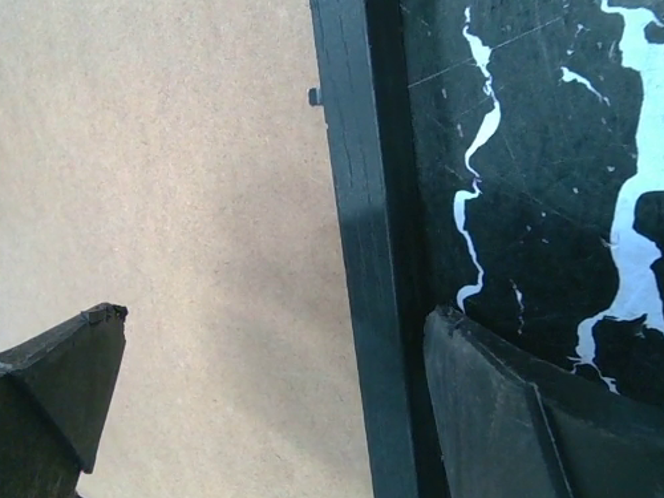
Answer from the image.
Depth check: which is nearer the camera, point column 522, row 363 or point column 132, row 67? Pretty sure it's point column 522, row 363.
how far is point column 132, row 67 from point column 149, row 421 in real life It's about 15.6 cm.
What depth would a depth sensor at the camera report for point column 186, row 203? Its depth is about 19.9 cm.
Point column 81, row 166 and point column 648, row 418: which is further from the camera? Looks like point column 81, row 166.
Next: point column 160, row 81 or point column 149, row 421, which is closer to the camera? Point column 160, row 81 sits closer.
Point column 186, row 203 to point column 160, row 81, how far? Best guess: 4.2 cm.
